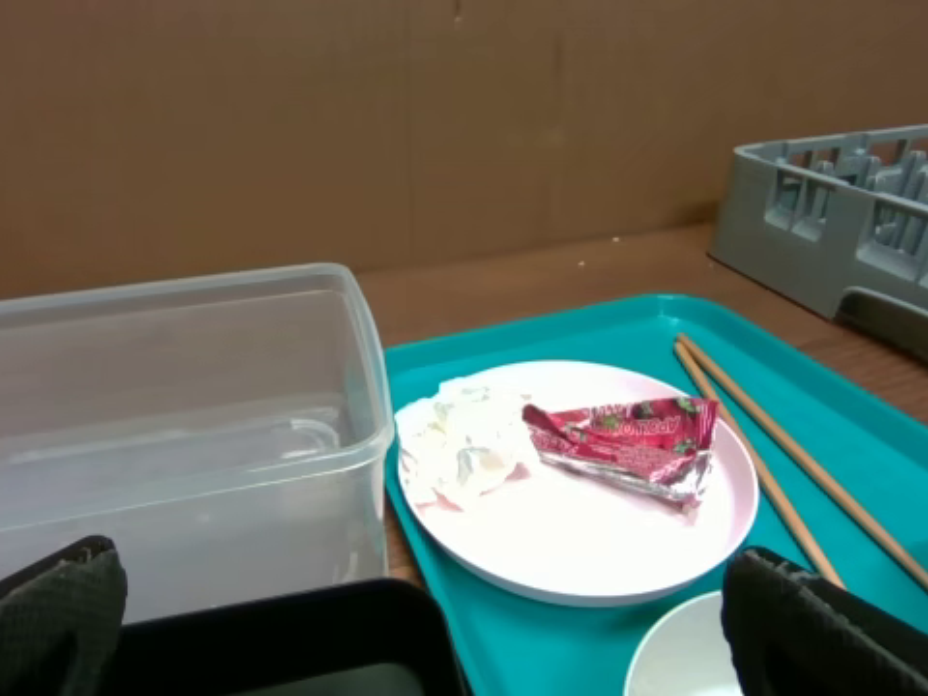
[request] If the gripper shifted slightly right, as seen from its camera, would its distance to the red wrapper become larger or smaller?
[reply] smaller
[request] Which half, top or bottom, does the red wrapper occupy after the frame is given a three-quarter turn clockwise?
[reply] top
